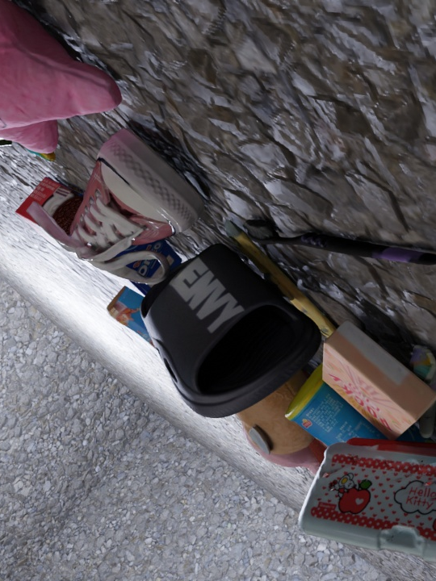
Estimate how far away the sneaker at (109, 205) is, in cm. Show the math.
Opposite edges: (44, 177), (164, 277)
Real size across the line of sight ~ 12.7 cm
Size in the image = sqrt((164 - 44)**2 + (277 - 177)**2) = 156 px
Focal length ~ 740 px
Depth = focal length * real size / size in the image = 740 * 12.7 / 156 = 60.2 cm
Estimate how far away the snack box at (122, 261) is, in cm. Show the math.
Opposite edges: (30, 194), (167, 274)
Real size across the line of sight ~ 16.9 cm
Size in the image = sqrt((167 - 30)**2 + (274 - 194)**2) = 159 px
Depth = focal length * real size / size in the image = 740 * 16.9 / 159 = 78.7 cm
